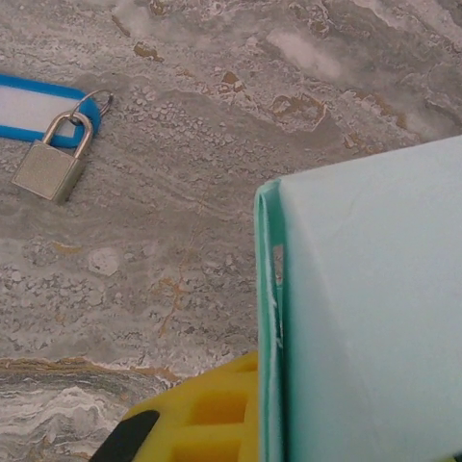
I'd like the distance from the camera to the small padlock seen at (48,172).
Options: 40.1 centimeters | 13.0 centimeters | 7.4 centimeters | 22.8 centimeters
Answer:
13.0 centimeters
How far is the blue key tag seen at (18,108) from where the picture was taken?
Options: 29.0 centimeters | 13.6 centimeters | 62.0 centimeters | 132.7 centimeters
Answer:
13.6 centimeters
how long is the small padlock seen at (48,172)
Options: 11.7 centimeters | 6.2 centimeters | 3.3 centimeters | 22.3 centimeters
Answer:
3.3 centimeters
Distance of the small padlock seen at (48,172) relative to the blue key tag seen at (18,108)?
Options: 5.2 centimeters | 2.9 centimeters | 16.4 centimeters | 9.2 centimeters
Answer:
2.9 centimeters
